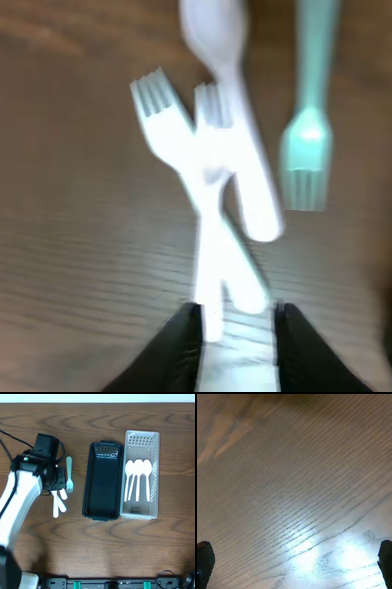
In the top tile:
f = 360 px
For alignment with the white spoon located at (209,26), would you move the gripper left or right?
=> Left
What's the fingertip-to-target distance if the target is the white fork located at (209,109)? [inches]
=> 5.5 in
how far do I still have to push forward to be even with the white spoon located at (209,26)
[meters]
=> 0.149 m
